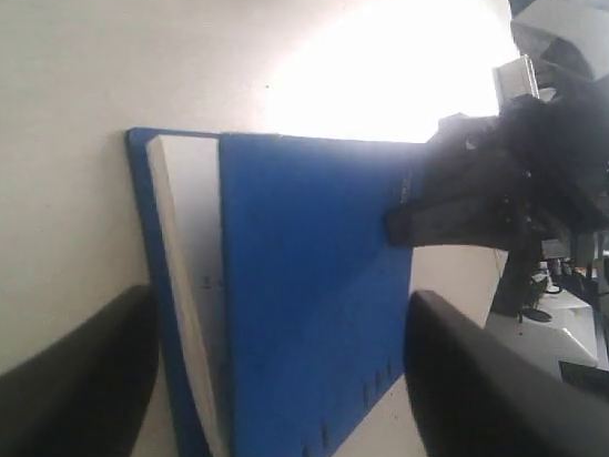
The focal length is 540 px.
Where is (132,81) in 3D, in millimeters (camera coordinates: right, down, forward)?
(-68, -58, 213)

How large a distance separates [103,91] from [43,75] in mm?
24

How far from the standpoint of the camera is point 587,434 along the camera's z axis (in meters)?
0.073

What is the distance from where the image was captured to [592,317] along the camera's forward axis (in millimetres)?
1349

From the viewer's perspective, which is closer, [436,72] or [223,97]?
[223,97]

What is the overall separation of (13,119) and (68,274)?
0.051m

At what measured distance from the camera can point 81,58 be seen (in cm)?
19.4

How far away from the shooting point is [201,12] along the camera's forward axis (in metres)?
0.260

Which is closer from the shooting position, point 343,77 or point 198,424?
point 198,424

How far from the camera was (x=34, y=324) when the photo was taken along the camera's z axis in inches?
6.44

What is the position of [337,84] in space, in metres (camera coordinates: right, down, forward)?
(0.024, -0.102, 0.384)

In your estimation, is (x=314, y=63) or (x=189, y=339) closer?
(x=189, y=339)

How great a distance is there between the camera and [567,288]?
4.407ft

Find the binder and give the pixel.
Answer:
(301, 276)

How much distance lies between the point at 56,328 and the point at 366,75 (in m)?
0.334

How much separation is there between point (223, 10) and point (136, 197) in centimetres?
12.4

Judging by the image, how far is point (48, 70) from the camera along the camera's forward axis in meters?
0.181

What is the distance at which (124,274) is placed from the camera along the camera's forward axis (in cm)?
19.5
